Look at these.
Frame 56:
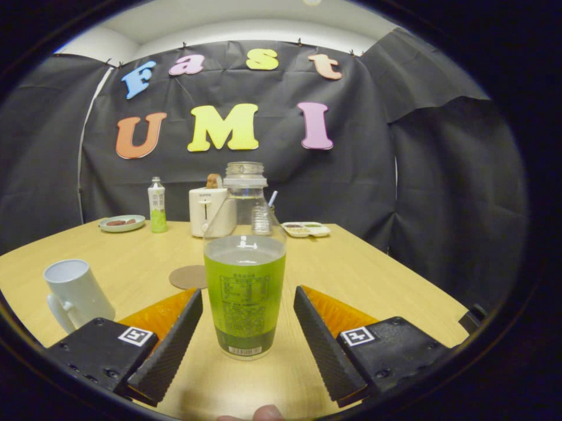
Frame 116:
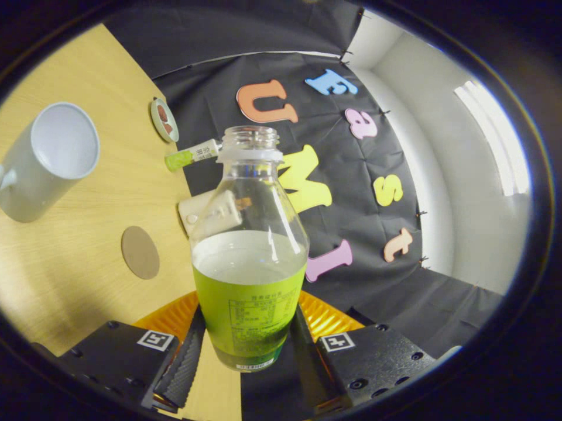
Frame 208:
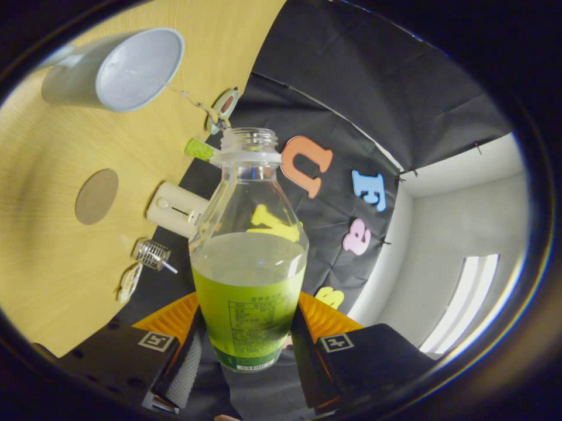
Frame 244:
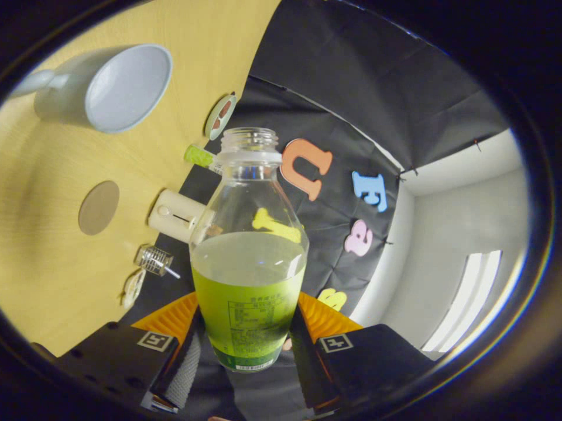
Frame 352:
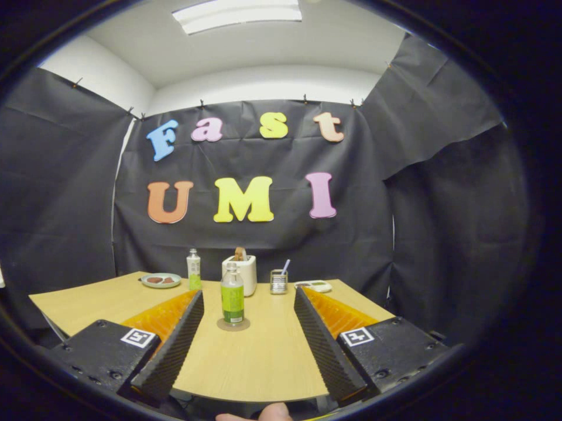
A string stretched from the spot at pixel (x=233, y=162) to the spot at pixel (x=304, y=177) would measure 0.43 m.
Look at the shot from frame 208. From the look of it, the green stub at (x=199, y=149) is 0.48 m from the camera.
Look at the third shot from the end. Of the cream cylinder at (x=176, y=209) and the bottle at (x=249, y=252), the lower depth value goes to the bottle.
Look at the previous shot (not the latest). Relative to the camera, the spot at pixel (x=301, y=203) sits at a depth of 0.95 m.
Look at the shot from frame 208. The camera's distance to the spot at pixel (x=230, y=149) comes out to 0.09 m.
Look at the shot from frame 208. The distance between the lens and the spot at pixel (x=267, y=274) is 0.08 m.
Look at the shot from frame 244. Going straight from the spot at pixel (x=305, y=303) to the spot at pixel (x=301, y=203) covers 0.85 m.
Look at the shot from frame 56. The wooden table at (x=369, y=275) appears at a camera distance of 0.33 m.
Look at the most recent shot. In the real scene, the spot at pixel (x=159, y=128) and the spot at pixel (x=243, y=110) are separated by 0.68 m, point to point.
